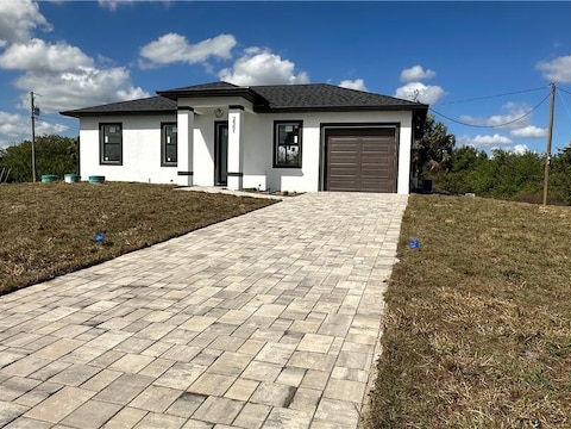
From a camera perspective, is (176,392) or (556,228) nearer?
(176,392)

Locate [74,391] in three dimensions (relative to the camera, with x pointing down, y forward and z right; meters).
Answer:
(1.07, 2.58, -1.28)

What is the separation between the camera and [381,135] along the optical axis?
46.5 ft

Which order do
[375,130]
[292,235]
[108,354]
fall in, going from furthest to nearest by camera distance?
[375,130], [292,235], [108,354]

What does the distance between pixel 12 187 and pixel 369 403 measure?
13184mm

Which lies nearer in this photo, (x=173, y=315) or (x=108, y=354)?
(x=108, y=354)

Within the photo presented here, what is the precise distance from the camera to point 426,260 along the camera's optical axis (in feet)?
18.8

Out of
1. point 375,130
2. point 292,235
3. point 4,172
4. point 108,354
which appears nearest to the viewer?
point 108,354

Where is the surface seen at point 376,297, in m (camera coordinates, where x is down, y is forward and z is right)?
(0.87, 4.34, 0.96)

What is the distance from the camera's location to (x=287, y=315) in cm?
383

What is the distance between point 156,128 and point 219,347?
14854 millimetres

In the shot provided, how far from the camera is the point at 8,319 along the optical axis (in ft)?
12.3

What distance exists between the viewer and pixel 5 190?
1166cm

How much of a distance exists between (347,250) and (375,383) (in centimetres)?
389

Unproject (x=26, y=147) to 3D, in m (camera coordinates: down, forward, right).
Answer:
(-6.87, 43.43, -26.37)

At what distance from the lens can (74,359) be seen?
2992 mm

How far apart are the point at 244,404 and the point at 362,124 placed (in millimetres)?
12841

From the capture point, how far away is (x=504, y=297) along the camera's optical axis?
13.8 ft

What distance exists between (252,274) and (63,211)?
17.9ft

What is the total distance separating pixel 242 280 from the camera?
4.94m

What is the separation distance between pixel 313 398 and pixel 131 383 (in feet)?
3.81

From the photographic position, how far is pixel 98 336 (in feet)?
11.1
